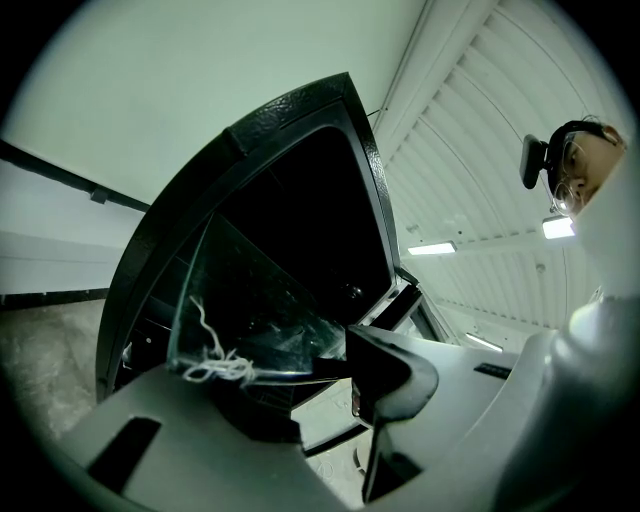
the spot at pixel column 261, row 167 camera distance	8.7 centimeters
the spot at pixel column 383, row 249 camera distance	21.3 centimeters
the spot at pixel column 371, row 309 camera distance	30.4 centimeters
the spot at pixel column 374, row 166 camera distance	13.2 centimeters
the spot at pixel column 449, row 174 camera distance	139.5 centimeters
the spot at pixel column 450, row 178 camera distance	142.3 centimeters
